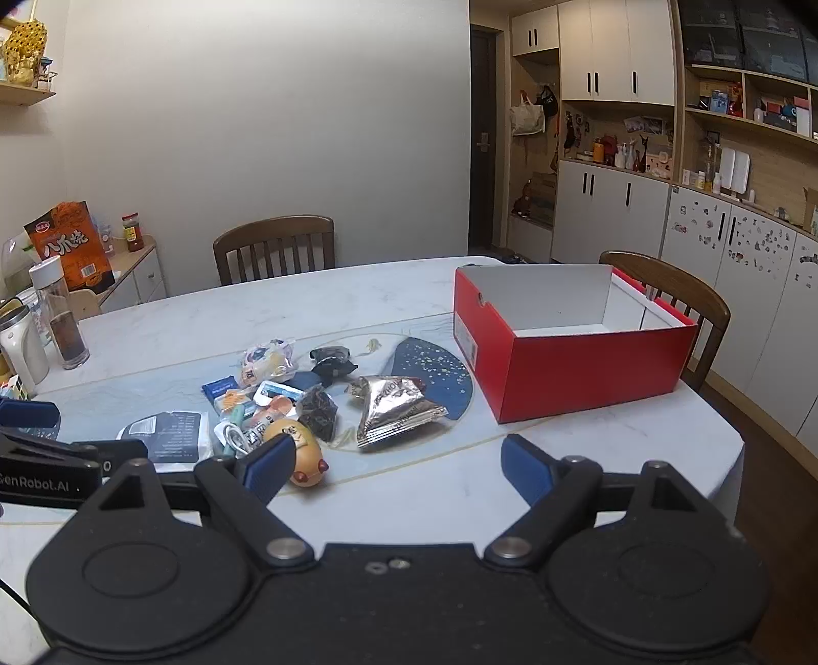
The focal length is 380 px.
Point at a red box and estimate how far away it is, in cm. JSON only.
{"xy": [552, 340], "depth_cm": 35.4}
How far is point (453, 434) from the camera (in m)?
0.40
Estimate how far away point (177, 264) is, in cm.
125.0
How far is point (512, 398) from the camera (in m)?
0.39
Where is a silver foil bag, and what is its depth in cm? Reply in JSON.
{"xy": [396, 407], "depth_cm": 38.2}
